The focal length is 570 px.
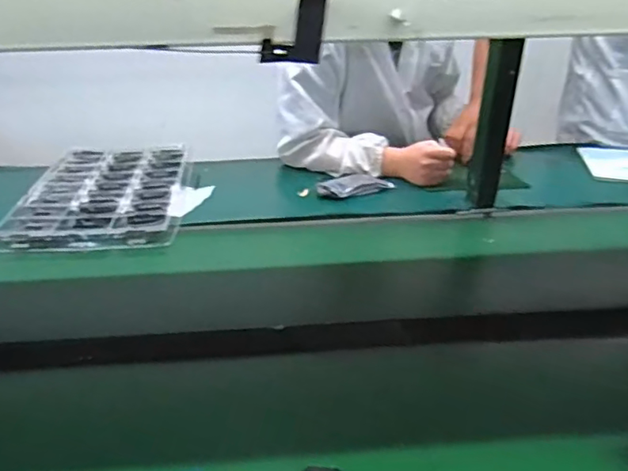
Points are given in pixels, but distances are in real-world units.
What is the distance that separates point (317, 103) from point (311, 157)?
0.13 meters

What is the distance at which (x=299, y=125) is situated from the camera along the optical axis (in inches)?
48.07

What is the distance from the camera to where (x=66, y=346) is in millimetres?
690

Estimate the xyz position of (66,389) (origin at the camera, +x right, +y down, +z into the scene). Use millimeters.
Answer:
(-313, 195, 698)

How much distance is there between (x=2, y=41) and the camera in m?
0.23

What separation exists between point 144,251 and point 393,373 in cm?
45.8

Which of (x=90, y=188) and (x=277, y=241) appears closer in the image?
(x=277, y=241)

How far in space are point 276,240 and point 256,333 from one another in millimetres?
307

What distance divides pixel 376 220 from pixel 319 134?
27.4cm

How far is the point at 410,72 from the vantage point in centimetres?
135.3

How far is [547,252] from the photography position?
1.03m

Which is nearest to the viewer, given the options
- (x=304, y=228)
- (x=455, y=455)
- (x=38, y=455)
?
(x=455, y=455)

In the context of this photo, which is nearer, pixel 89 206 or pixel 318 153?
pixel 89 206

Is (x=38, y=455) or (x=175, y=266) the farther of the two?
(x=175, y=266)

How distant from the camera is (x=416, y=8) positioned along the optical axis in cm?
25.3

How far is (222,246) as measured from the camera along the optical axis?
3.195 ft

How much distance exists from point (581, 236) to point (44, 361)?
878mm

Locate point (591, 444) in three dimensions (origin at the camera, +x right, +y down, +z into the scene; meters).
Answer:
(0.279, 0.212, 0.603)

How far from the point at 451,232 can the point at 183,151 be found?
2.120 ft

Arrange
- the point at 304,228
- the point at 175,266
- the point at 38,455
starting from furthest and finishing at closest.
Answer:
1. the point at 304,228
2. the point at 175,266
3. the point at 38,455

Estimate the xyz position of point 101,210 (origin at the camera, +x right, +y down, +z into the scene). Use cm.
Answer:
(-39.8, -4.6, 104.1)

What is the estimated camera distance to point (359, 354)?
73.7 centimetres

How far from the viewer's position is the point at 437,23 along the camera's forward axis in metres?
0.26
